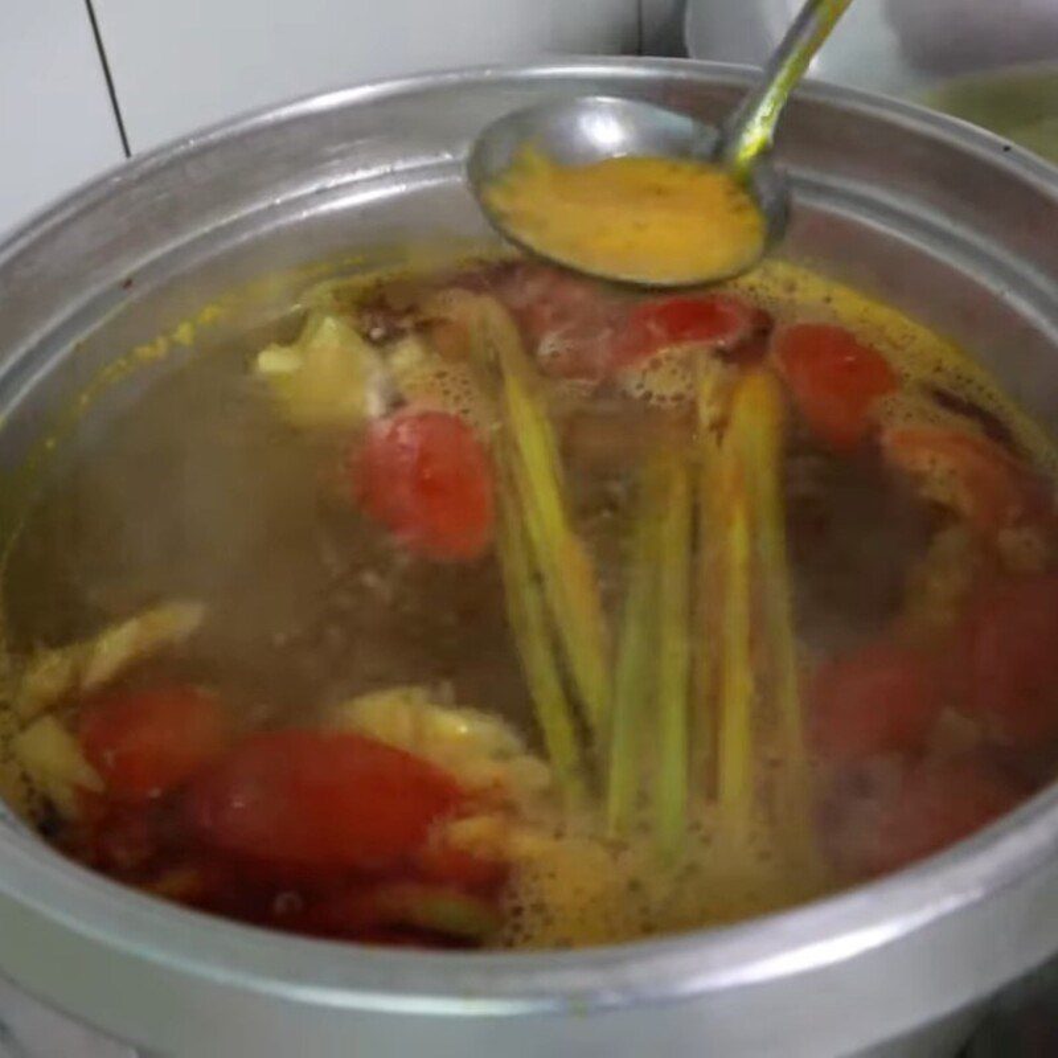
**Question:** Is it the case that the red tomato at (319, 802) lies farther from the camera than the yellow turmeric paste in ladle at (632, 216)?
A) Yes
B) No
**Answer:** B)

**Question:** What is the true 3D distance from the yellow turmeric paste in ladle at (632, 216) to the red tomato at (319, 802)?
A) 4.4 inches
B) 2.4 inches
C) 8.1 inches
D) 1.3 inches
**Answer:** C)

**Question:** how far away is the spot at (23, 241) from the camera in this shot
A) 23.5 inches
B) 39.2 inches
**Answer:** A)

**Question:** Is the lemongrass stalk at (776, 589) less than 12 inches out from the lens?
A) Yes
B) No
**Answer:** B)

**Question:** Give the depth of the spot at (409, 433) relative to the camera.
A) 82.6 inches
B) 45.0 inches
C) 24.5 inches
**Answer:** C)

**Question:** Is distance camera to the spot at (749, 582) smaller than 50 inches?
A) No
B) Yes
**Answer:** B)

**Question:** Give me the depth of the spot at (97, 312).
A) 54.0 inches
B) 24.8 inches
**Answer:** B)

